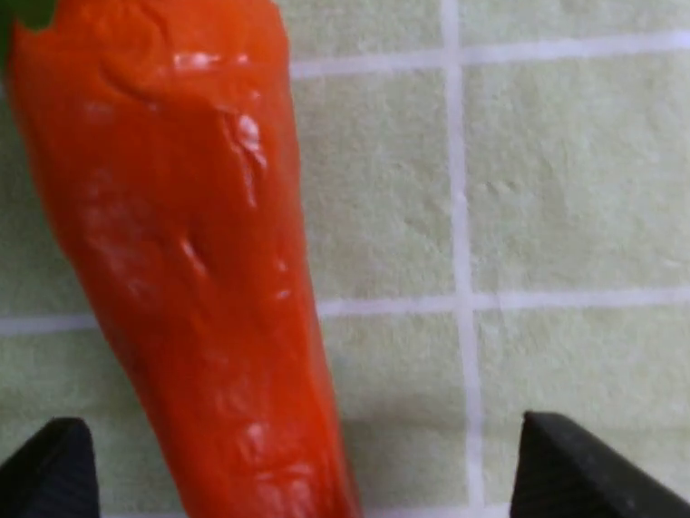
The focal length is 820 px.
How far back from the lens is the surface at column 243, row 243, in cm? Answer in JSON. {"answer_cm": 10.2}
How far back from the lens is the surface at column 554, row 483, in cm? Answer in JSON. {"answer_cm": 10.4}
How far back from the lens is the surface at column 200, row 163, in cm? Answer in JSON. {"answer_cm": 9.9}
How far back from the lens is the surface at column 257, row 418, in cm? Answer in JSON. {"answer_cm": 10.9}
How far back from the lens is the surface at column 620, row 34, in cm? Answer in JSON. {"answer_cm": 13.6}
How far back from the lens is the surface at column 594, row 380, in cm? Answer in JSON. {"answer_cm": 14.2}
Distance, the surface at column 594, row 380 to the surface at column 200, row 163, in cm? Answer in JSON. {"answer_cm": 8.0}
